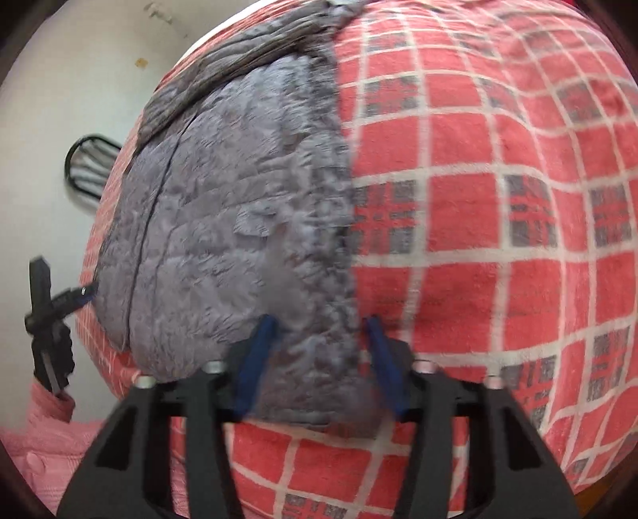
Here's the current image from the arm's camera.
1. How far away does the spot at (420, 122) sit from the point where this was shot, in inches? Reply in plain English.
The depth of the spot at (420, 122) is 5.2 inches.
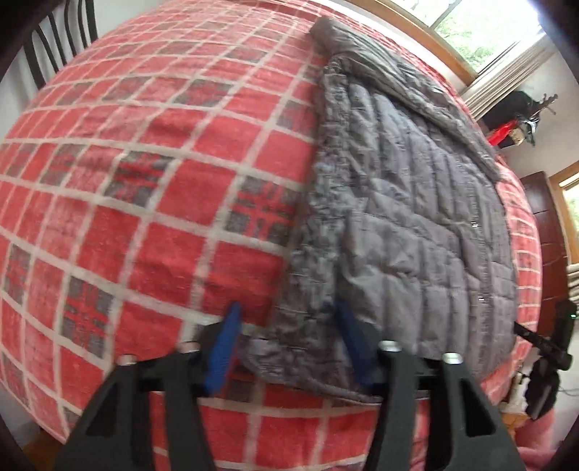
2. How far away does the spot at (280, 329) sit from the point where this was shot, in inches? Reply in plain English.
The depth of the spot at (280, 329) is 4.0 inches.
